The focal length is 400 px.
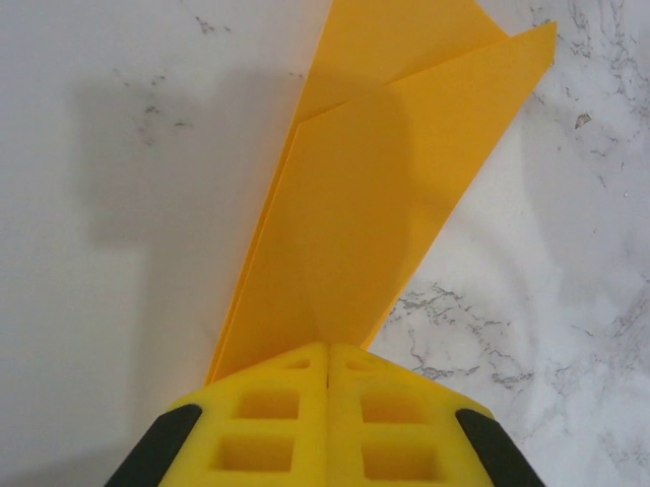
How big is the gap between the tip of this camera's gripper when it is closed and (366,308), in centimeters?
1.7

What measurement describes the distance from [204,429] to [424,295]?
74mm

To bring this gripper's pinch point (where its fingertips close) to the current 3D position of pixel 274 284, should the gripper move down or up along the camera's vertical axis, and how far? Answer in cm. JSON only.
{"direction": "up", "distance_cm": 2.1}

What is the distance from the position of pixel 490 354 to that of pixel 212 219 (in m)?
0.108

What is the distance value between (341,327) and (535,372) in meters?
0.105

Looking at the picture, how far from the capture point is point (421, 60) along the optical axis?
0.102 m

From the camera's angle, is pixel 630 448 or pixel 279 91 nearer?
pixel 279 91

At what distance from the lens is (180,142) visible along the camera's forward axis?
72mm

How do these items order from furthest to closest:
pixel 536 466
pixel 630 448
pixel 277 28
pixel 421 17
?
pixel 630 448 > pixel 536 466 > pixel 421 17 > pixel 277 28

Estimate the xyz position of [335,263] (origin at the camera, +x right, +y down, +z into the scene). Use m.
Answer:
(0.003, 0.005, 0.092)

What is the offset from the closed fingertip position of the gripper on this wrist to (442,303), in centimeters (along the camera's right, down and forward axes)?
(3.5, -1.1, 2.4)

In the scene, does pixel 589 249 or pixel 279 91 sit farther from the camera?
pixel 589 249

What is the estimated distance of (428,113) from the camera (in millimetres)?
104

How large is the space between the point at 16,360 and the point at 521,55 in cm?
14.9

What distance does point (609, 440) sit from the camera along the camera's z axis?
209 mm

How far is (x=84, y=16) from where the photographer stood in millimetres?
63

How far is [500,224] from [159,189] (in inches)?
4.29

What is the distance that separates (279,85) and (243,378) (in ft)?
0.194

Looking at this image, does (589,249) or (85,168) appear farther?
(589,249)

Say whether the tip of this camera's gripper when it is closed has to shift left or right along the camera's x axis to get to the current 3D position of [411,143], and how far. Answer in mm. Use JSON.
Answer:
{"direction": "right", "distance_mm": 22}

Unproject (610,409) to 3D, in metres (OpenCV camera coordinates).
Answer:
(0.151, 0.088, 0.207)

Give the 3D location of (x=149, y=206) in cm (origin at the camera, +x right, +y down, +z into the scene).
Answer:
(-3.1, -0.6, 7.0)

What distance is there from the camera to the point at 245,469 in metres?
0.060

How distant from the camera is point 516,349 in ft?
0.480

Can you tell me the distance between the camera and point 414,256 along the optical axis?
0.109 metres

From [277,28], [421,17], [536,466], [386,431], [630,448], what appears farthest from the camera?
[630,448]

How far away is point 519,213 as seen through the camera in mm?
140
